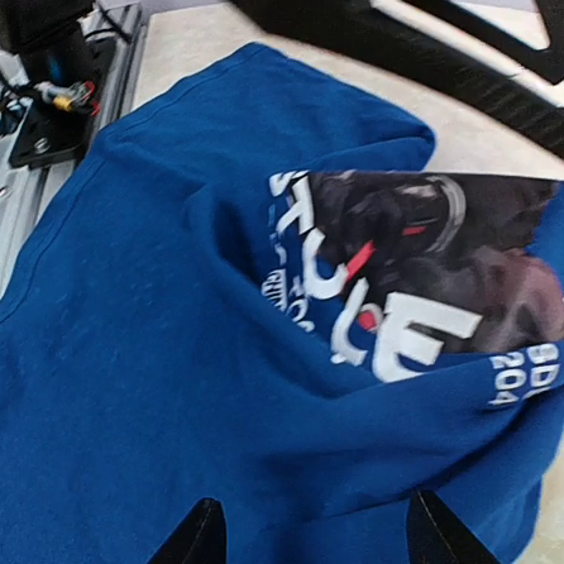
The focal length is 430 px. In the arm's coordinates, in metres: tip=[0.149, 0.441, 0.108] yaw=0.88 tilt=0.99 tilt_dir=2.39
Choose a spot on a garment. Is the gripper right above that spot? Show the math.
Garment: pixel (133, 386)
Where the gripper would land: (297, 521)
Error right in the picture ≈ -0.079 m
Error up in the picture ≈ 0.062 m
Picture right, in the arm's axes = (cos(yaw), sin(yaw)) = (cos(0.88), sin(0.88)) = (0.637, 0.771)
Picture up, in the arm's axes = (-sin(yaw), cos(yaw)) = (-0.771, 0.637)
Move = error right · picture right + error up · picture up = -0.079 · (0.637, 0.771) + 0.062 · (-0.771, 0.637) = (-0.098, -0.021) m
New position = tip + move = (0.149, 0.441) + (-0.098, -0.021) = (0.051, 0.420) m
Distance to move = √((-0.098)² + (-0.021)²) = 0.100 m
Lined up (within 0.02 m)? 0.100 ≥ 0.02, so no
